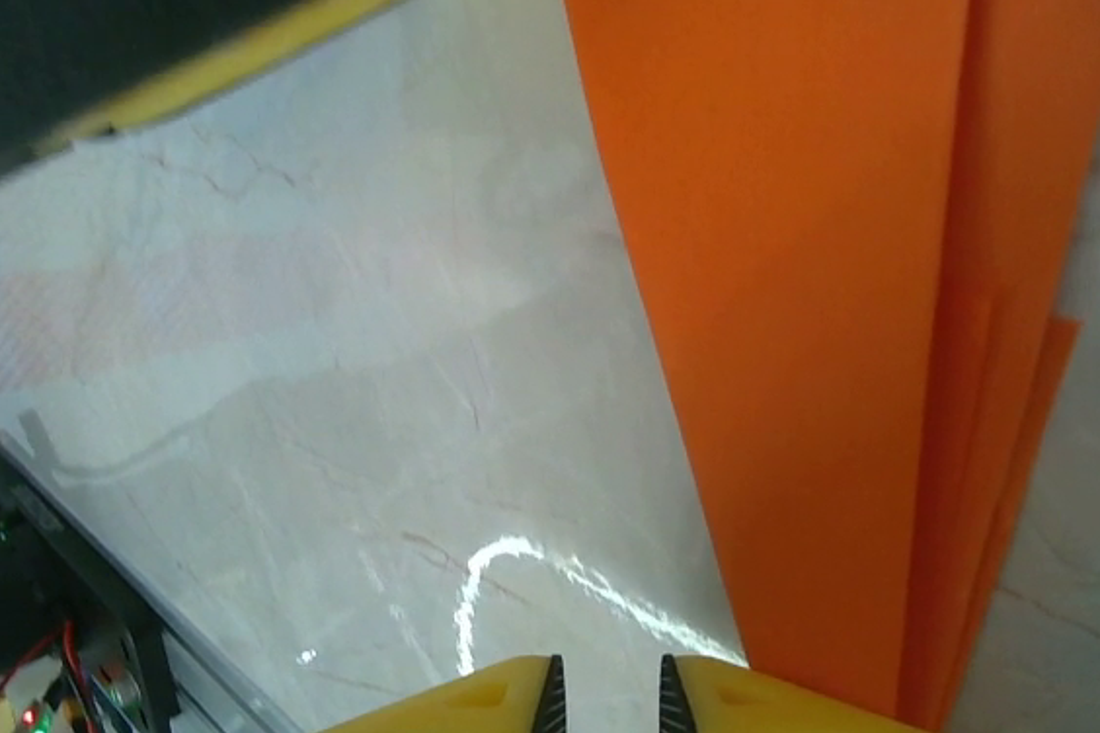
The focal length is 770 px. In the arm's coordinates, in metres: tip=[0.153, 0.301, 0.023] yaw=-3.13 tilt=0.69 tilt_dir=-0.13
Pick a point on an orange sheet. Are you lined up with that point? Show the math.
Orange sheet: at (771, 75)
Spot straight below the gripper: (686, 627)
Gap right in the image ≈ 0.014 m
Gap up in the image ≈ 0.068 m
Image right, in the arm's axes = (cos(yaw), sin(yaw)) = (cos(-3.13), sin(-3.13)) = (-1.000, -0.012)
Image up, in the arm's axes = (-sin(yaw), cos(yaw)) = (0.012, -1.000)
Move = gap right × image right + gap up × image up = 0.014 × (-1.000, -0.012) + 0.068 × (0.012, -1.000) = (-0.013, -0.068) m
New position = tip + move = (0.153, 0.301) + (-0.013, -0.068) = (0.140, 0.233) m
Distance to move = √((-0.013)² + (-0.068)²) = 0.069 m
Lined up (within 0.02 m)? 0.069 ≥ 0.02, so no
